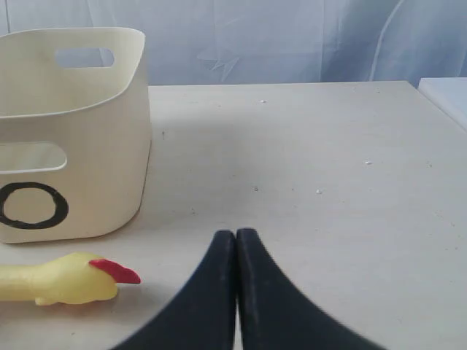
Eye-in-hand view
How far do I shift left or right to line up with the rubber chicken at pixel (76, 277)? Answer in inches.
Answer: 4.7 inches to the left
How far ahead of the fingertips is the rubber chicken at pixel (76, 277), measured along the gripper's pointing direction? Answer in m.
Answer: Around 0.127 meters
